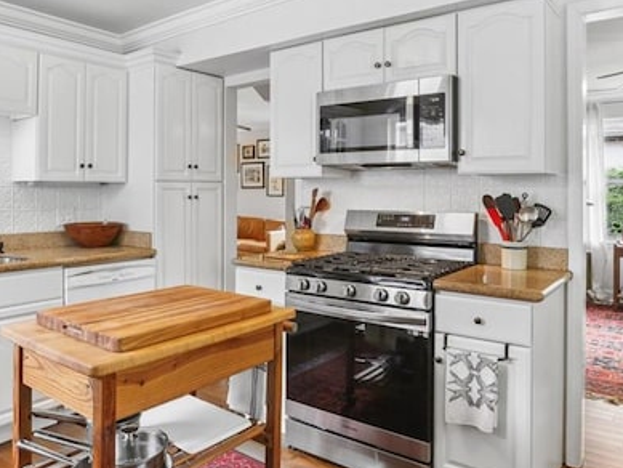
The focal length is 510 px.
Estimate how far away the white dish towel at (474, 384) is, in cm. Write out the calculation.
Edge pixels: (476, 340), (467, 427)
Real span ≈ 35.3 cm
Span in the image = √((476 − 467)² + (427 − 340)²) = 87 px
Depth = focal length × real span ÷ span in the image = 510 × 35.3 ÷ 87 = 206.9 cm
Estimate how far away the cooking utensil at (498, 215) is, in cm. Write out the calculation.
Edge pixels: (485, 194), (508, 242)
Real span ≈ 26.8 cm
Span in the image = √((508 − 485)² + (242 − 194)²) = 53 px
Depth = focal length × real span ÷ span in the image = 510 × 26.8 ÷ 53 = 257.9 cm
